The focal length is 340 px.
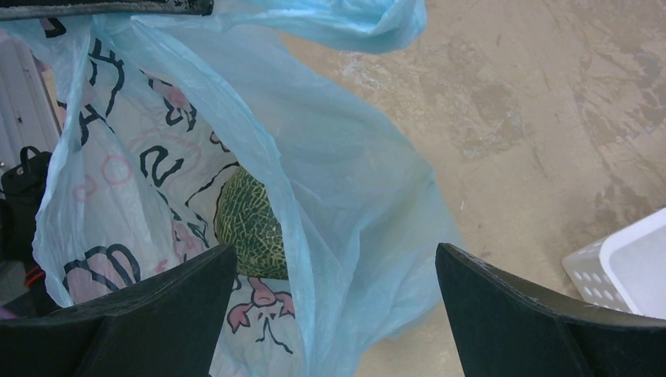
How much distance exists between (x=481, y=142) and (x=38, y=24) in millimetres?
350

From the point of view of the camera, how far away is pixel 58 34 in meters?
0.118

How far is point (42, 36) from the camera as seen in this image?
116 millimetres

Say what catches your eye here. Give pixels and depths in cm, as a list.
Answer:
- bumpy green ball (247, 224): 25.8 cm

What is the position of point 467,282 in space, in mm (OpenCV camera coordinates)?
(42, 29, 112)

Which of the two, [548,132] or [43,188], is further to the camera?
[43,188]

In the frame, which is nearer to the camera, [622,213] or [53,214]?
[53,214]

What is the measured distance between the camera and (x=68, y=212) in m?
0.134

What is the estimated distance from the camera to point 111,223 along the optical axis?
0.147m

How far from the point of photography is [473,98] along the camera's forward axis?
368mm

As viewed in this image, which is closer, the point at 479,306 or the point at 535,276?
the point at 479,306

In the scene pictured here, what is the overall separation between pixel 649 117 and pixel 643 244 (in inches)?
5.13

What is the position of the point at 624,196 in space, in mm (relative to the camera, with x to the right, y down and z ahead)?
(279, 3, 329)

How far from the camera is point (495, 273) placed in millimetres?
103

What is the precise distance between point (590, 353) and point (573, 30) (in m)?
0.429

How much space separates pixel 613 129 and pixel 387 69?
241mm

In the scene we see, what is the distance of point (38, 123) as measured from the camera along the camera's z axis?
43.5 cm

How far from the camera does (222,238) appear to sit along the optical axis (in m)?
0.265
